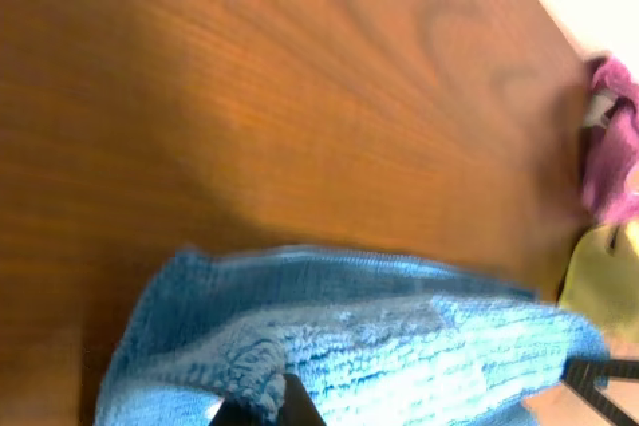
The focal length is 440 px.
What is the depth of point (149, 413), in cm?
11.9
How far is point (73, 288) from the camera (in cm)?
11.1
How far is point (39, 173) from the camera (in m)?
0.11
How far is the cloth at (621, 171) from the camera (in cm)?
46.2
